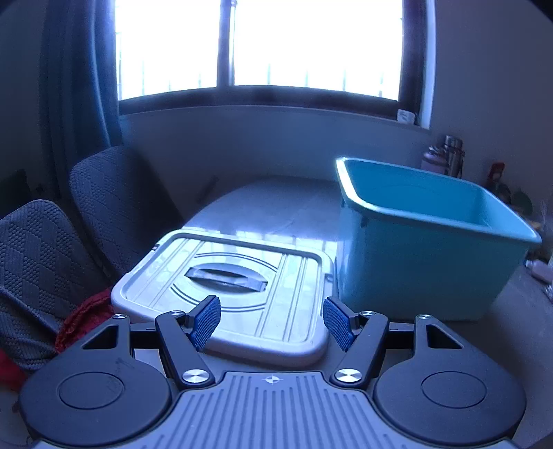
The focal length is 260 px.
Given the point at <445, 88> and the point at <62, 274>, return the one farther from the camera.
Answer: Of the pair the point at <445, 88> and the point at <62, 274>, the one farther out is the point at <445, 88>.
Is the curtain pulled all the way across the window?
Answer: No, the window is left uncovered.
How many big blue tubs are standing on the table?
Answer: There is one big blue tub.
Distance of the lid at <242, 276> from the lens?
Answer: The z-distance from the camera to the lid at <242, 276> is 38.7 centimetres.
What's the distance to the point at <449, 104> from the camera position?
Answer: From the lens, the point at <449, 104> is about 61.1 centimetres away.
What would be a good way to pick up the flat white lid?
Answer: Grip its raised rim and keep it level.
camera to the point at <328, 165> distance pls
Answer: The photo places the point at <328, 165> at a depth of 80.9 centimetres.
